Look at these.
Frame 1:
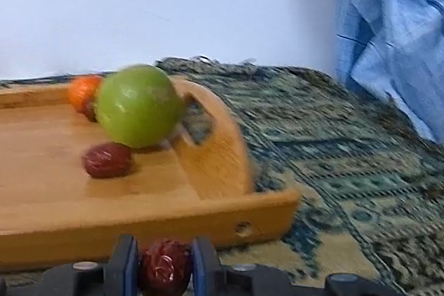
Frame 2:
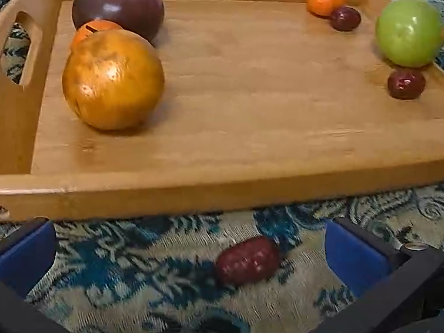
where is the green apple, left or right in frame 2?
right

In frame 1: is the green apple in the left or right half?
left

